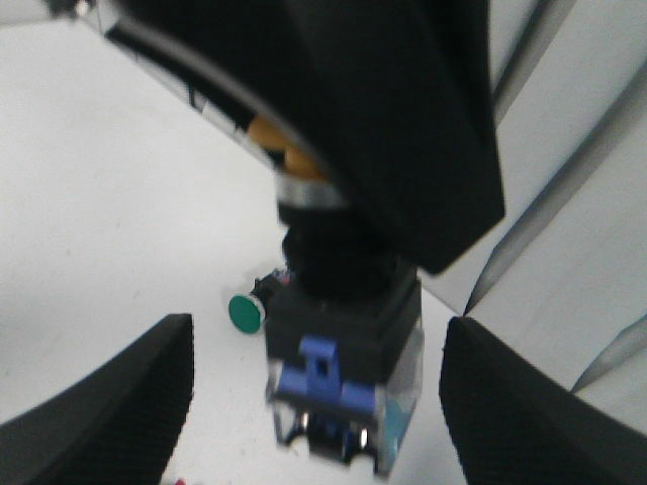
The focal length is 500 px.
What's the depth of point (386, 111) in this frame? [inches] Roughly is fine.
About 3 inches.

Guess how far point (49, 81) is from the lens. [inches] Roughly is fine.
About 25 inches.

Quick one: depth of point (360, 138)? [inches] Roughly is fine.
About 3 inches.

